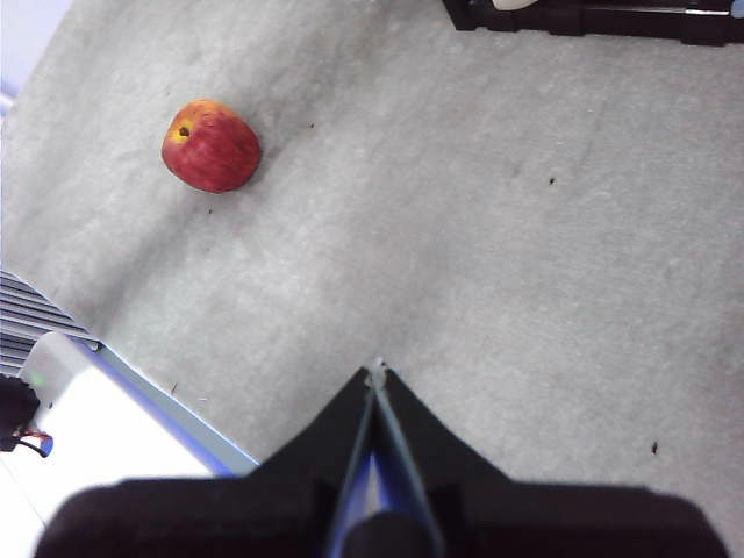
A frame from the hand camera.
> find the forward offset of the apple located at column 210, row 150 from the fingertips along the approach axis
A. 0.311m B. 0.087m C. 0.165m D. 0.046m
A
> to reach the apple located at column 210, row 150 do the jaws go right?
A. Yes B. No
B
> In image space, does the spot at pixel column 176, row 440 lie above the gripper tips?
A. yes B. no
B
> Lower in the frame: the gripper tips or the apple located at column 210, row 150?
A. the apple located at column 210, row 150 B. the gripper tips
B
